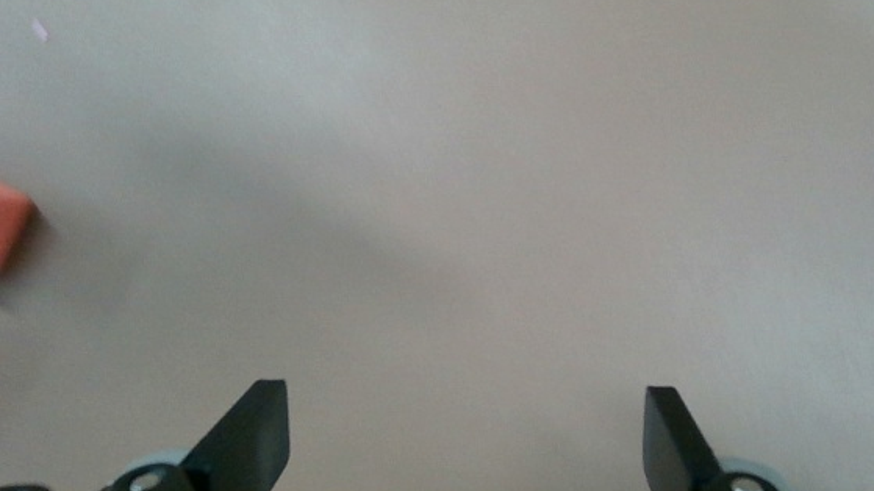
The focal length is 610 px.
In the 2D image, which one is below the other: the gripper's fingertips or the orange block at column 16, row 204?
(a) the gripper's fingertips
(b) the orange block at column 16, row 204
a
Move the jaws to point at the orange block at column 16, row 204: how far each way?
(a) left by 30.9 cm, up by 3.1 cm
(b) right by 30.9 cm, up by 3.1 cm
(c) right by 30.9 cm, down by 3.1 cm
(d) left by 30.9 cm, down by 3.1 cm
a
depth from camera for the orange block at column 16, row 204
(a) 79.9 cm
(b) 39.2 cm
b
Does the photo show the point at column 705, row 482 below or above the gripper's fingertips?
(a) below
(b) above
a
